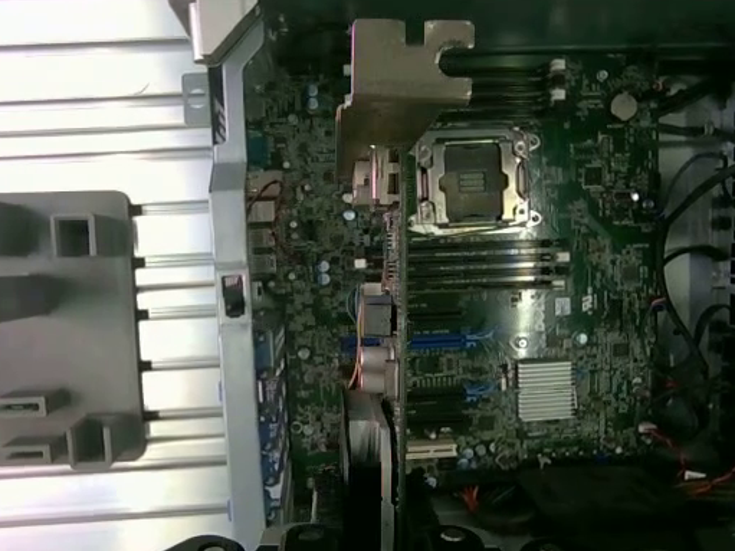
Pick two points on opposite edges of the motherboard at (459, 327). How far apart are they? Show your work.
Real size ≈ 27.0 cm
Edges: (449, 118), (467, 480)
Size in the image = √((467 - 449)² + (480 - 118)²) = 362 px
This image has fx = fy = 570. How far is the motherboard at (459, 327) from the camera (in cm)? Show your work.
Distance = focal length × real size / size in the image = 570 × 27.0 / 362 = 42.5 cm
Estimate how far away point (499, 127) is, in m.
0.411
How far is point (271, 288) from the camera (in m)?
0.412
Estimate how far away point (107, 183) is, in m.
0.424
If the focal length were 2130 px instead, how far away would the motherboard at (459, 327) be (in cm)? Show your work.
Distance = focal length × real size / size in the image = 2130 × 27.0 / 362 = 158.9 cm
